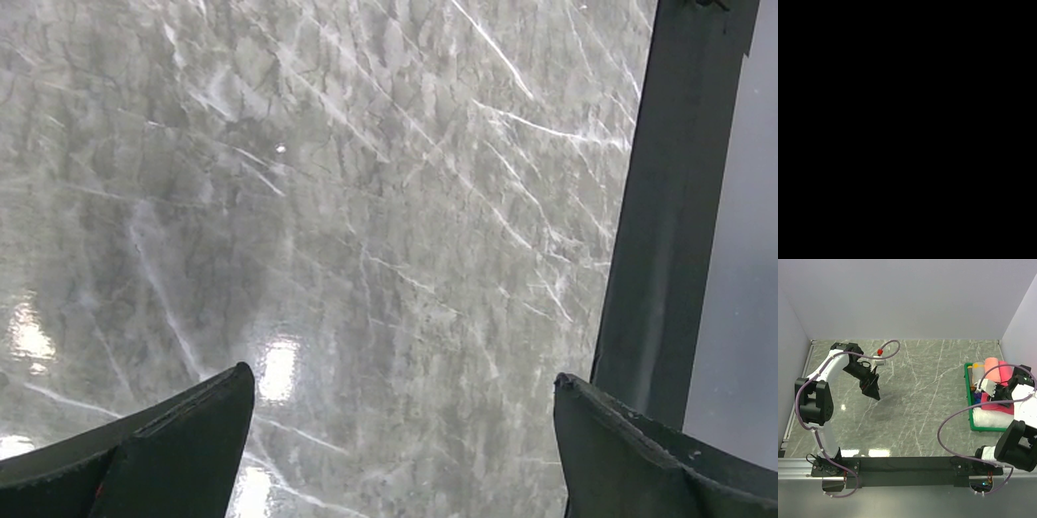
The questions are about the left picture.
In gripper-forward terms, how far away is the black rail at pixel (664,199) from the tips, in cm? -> 26.0 centimeters
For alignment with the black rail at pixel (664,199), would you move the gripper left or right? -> right
